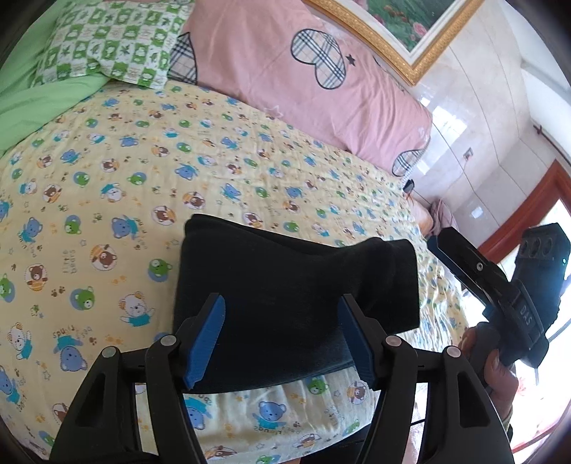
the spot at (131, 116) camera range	11.7 inches
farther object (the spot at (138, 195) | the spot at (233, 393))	the spot at (138, 195)
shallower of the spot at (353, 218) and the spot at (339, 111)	the spot at (353, 218)
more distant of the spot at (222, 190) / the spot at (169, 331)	the spot at (222, 190)
